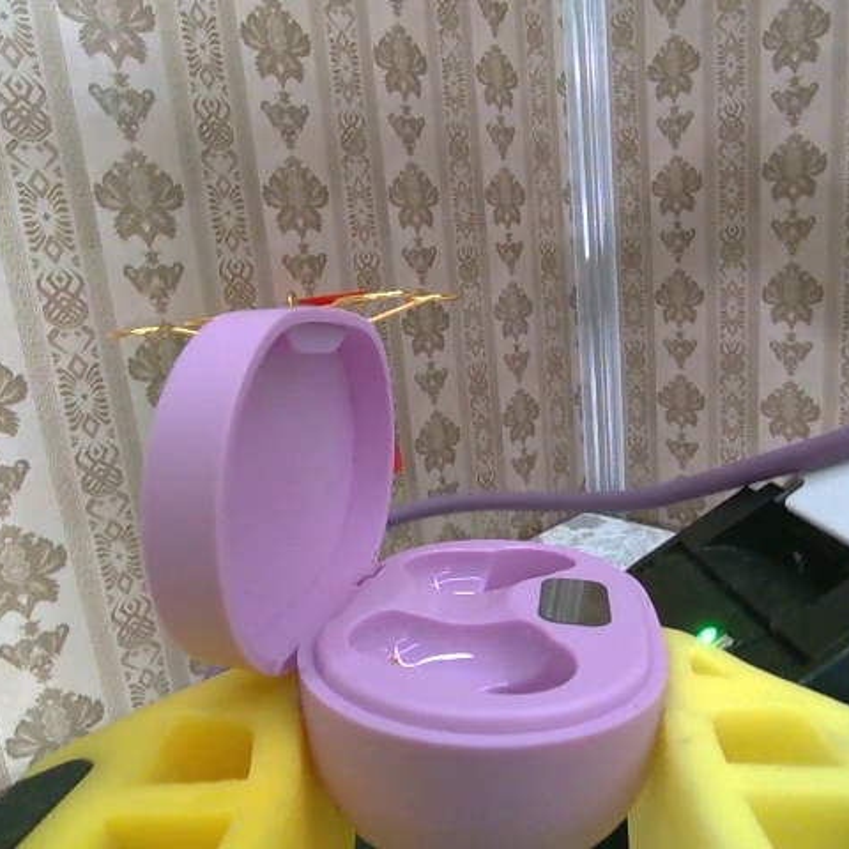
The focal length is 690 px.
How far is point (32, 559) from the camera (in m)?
0.524
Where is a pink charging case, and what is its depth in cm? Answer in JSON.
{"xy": [499, 759], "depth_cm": 5.7}
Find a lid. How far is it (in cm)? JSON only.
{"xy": [267, 464], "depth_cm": 8.3}
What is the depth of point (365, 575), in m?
0.094
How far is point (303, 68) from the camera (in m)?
0.637
